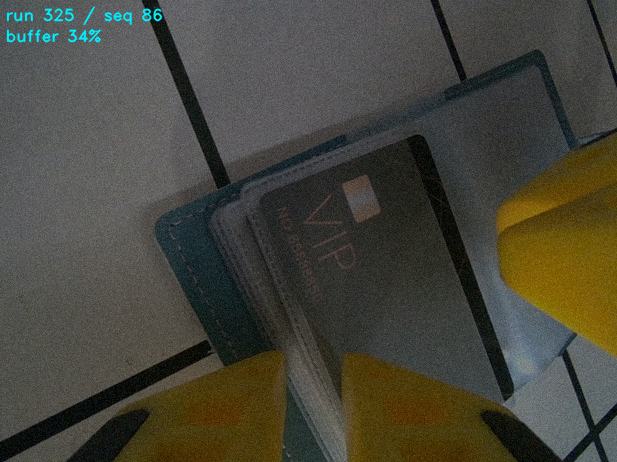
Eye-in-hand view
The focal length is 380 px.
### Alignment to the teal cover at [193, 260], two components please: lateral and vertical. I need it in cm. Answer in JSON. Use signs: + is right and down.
{"right_cm": -2.8, "down_cm": -2.7}

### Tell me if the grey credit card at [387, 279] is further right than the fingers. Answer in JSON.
{"answer": true}

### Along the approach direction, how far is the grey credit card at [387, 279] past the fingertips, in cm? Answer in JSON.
{"answer_cm": 2.0}

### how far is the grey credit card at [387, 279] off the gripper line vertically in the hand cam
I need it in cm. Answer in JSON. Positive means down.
{"down_cm": -1.4}

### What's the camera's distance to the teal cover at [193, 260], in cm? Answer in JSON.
{"answer_cm": 8.9}

